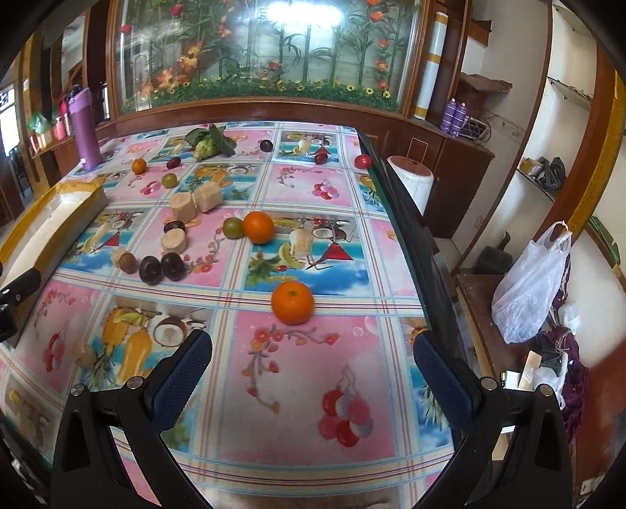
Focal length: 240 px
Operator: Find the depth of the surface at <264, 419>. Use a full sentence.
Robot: The distance between the lens and the surface at <264, 419> is 0.139 m.
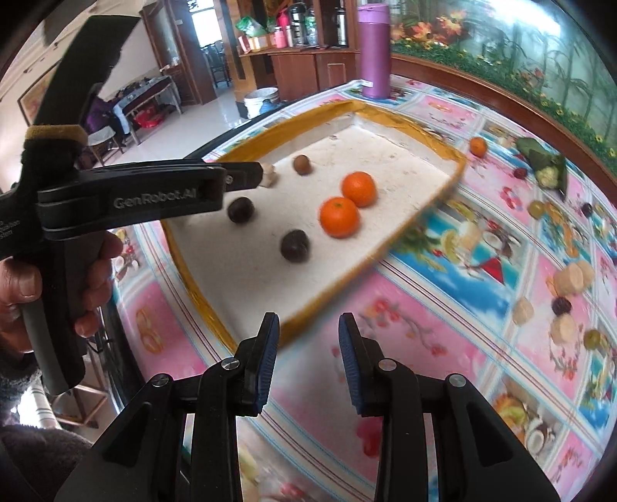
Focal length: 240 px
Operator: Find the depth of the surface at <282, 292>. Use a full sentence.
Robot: The distance between the lens and the surface at <282, 292> is 0.185 m.
